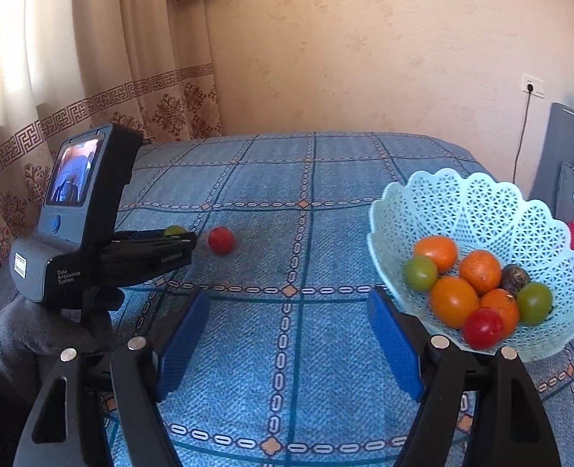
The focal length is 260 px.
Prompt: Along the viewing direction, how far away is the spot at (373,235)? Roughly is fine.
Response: Approx. 0.18 meters

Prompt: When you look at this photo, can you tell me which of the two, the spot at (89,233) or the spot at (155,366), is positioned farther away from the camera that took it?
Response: The spot at (89,233)

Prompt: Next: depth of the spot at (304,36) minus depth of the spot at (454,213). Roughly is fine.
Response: Approx. 0.58 meters

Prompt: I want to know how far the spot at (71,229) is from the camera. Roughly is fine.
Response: Approx. 0.11 meters

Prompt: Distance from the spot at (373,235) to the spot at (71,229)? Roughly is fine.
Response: Approx. 0.20 meters

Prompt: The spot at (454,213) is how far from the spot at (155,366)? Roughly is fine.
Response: Approx. 0.29 meters

